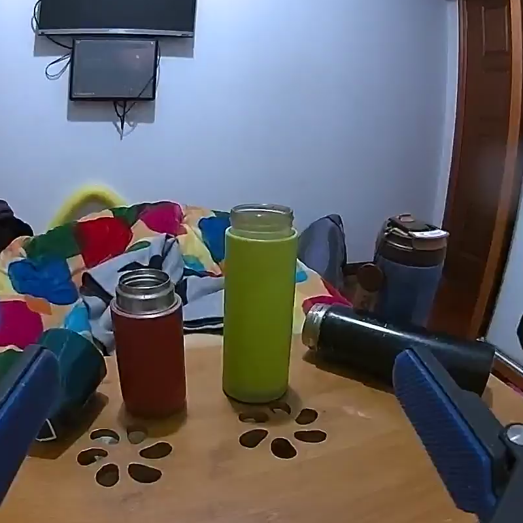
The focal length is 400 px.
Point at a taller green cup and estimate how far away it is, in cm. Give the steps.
Position in the image: (259, 312)
Endpoints: (224, 301), (294, 306)
Apparent size = √((294 - 224)² + (306 - 301)²) = 70 px
Real size ≈ 6.2 cm
Distance from the camera = focal length · real size / apparent size = 400 · 6.2 / 70 = 35.4 cm
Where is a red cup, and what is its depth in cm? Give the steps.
Position in the image: (150, 345)
Endpoints: (115, 345), (183, 342)
Apparent size = √((183 - 115)² + (345 - 342)²) = 68 px
Real size ≈ 5.7 cm
Distance from the camera = focal length · real size / apparent size = 400 · 5.7 / 68 = 33.5 cm
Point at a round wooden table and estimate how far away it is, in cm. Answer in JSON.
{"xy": [228, 518], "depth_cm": 22.9}
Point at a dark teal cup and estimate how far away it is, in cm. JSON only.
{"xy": [71, 378], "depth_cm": 30.4}
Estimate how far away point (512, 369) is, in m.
1.287
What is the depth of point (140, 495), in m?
0.246
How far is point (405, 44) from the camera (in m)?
2.136
